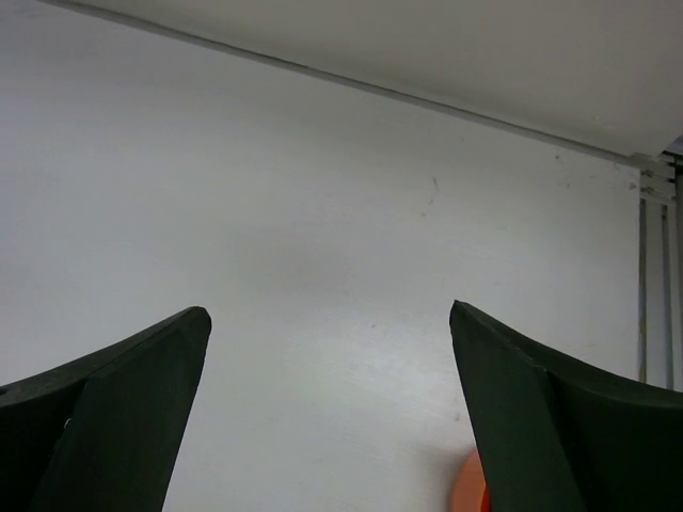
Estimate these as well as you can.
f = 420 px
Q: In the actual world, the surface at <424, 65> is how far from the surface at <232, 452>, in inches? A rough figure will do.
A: 20 in.
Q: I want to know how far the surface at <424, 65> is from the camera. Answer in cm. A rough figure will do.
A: 56 cm.
